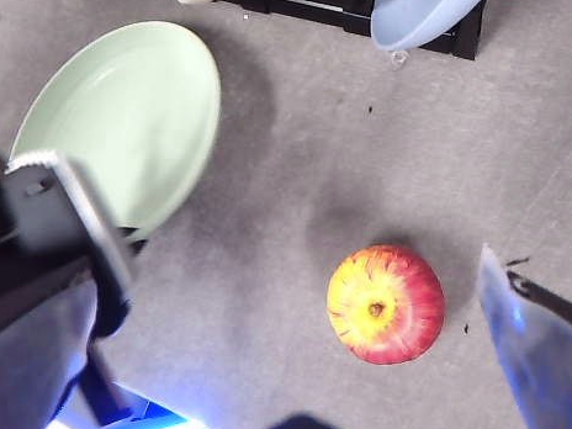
[request] Distance between end-effector fingertips and the apple at (385, 305)?
[a] 0.140 metres [b] 0.308 metres [c] 0.208 metres
[reply] c
